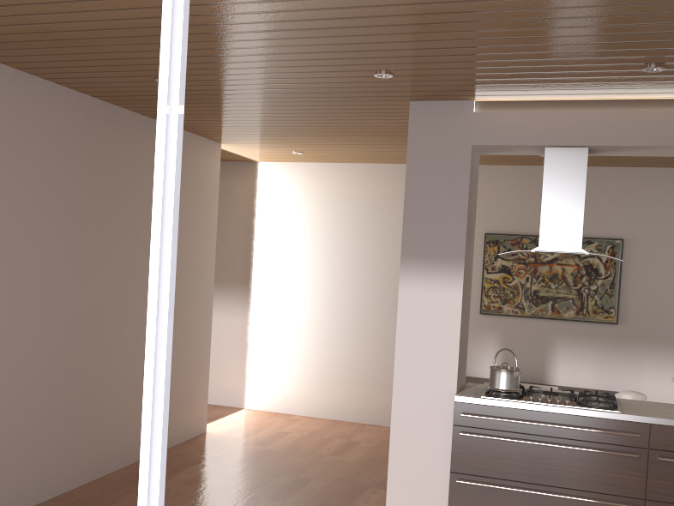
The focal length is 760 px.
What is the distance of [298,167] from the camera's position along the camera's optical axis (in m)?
8.15

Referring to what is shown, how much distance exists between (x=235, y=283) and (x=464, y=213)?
4.17m

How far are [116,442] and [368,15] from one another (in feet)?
12.7

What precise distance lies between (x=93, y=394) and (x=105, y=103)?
2.06 metres

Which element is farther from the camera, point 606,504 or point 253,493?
point 253,493

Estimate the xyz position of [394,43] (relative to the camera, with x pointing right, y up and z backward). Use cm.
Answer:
(27, 97, -356)

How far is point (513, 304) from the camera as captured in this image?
743 cm

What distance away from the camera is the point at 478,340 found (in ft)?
24.7

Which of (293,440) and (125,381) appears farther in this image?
(293,440)

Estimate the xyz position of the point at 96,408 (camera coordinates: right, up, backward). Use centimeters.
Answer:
(-173, -112, -539)

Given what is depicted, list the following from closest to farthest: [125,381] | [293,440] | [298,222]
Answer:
[125,381], [293,440], [298,222]

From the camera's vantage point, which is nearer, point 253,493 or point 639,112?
point 639,112

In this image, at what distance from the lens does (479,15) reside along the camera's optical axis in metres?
3.11

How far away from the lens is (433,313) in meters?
4.72

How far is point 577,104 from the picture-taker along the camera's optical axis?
453cm

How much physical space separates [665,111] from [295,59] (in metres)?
2.12

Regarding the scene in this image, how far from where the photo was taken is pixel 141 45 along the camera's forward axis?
384 centimetres

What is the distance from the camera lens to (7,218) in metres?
4.47

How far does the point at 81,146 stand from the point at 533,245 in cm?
432

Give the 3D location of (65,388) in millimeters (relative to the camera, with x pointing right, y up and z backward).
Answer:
(-1824, -913, -5049)

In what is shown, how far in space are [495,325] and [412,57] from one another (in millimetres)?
4221

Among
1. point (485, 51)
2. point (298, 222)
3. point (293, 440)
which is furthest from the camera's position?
point (298, 222)

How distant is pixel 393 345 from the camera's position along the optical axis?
307 inches
